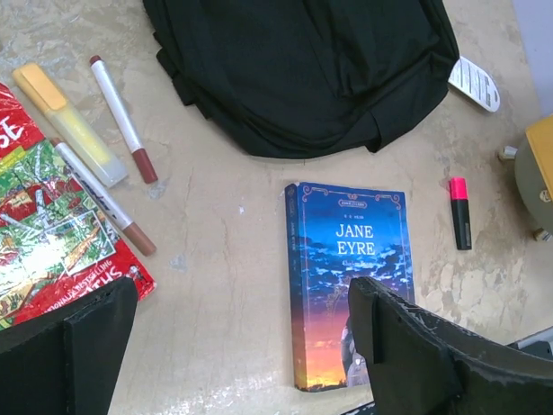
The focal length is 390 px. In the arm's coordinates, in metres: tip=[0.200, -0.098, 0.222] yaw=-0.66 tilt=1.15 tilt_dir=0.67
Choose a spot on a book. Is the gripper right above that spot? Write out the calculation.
Book: at (3, 243)
Where the gripper would land: (138, 305)
Error right in the image ≈ -0.102 m
Error up in the image ≈ 0.040 m
Image right, in the arm's axes = (cos(yaw), sin(yaw)) = (cos(-0.66), sin(-0.66)) = (0.790, -0.613)
Image up, in the arm's axes = (-sin(yaw), cos(yaw)) = (0.613, 0.790)
Move = error right × image right + error up × image up = -0.102 × (0.790, -0.613) + 0.040 × (0.613, 0.790) = (-0.056, 0.094) m
New position = tip + move = (0.200, -0.098) + (-0.056, 0.094) = (0.144, -0.004) m
Length of the move = √((-0.056)² + 0.094²) = 0.109 m
Lined up (within 0.02 m)? 0.109 ≥ 0.02, so no
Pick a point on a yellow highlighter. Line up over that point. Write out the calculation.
Yellow highlighter: at (35, 83)
Where the gripper would land: (138, 305)
Error right in the image ≈ -0.100 m
Error up in the image ≈ 0.170 m
Image right, in the arm's axes = (cos(yaw), sin(yaw)) = (cos(-0.66), sin(-0.66)) = (0.790, -0.613)
Image up, in the arm's axes = (-sin(yaw), cos(yaw)) = (0.613, 0.790)
Move = error right × image right + error up × image up = -0.100 × (0.790, -0.613) + 0.170 × (0.613, 0.790) = (0.025, 0.196) m
New position = tip + move = (0.200, -0.098) + (0.025, 0.196) = (0.225, 0.098) m
Length of the move = √(0.025² + 0.196²) = 0.198 m
Lined up before moving (within 0.02 m)? 0.198 ≥ 0.02, so no
